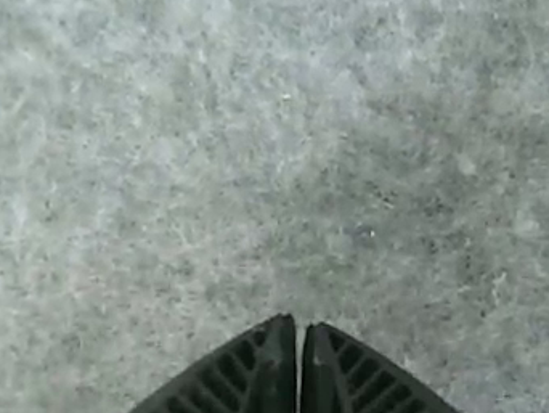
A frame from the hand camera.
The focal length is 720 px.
1. How far away does the spot at pixel <28, 376> sit from the point where this was shot?
14.9 cm.
2. How far does the spot at pixel <442, 135> lie from the point of view of this shot?
14.7 cm.
3. Let me know the depth of the spot at pixel <82, 253>.
14.9 cm.
4. what is distance of the spot at pixel <105, 47> to the camera
14.8 cm.
5. Find the distance between the spot at pixel <471, 13> and the camera.
14.7 cm.
6. From where this photo was taken, how far away is the spot at pixel <443, 68>?
14.7 cm.
